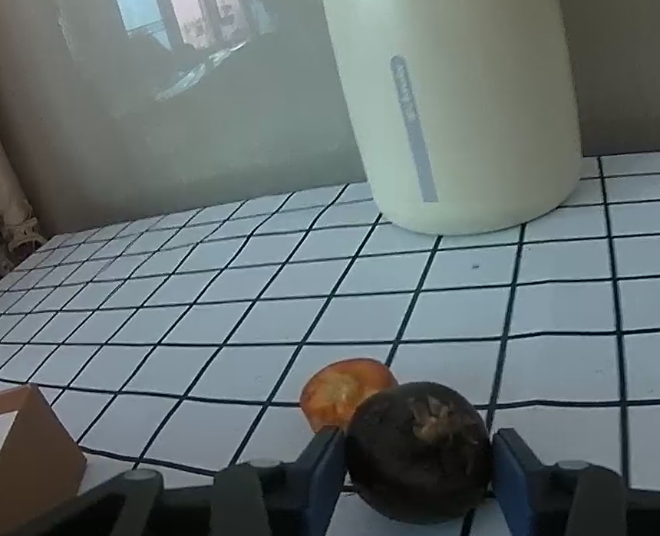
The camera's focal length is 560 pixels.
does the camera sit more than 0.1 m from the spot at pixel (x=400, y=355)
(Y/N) Y
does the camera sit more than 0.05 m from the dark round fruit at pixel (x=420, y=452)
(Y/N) Y
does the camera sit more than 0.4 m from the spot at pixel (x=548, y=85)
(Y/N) N
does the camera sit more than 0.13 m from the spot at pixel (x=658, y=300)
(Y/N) Y
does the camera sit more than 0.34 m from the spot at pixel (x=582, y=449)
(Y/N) N
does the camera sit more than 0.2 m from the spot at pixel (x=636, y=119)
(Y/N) Y
